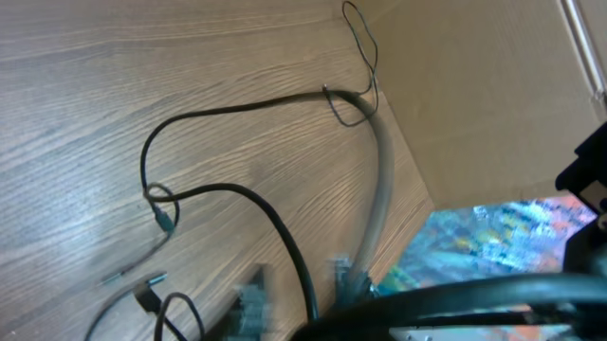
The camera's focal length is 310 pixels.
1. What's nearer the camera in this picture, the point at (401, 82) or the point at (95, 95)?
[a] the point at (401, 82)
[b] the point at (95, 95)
[b] the point at (95, 95)
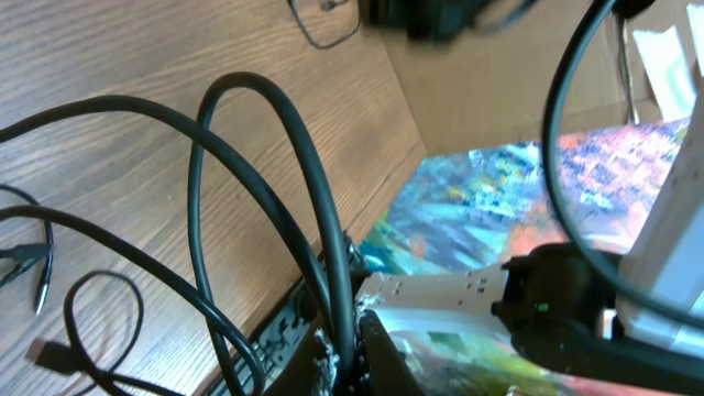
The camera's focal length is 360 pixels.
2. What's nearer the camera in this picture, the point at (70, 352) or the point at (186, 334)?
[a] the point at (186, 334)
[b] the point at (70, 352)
[b] the point at (70, 352)
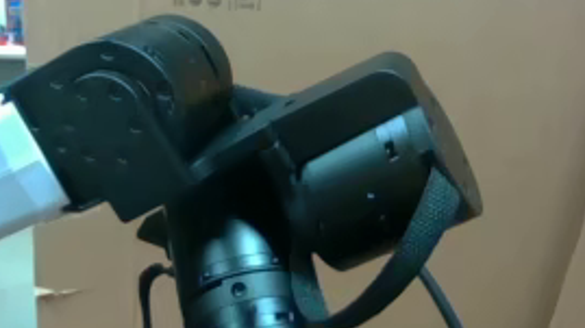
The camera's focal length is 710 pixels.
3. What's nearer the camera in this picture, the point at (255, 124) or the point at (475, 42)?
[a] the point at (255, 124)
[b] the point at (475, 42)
[a] the point at (255, 124)
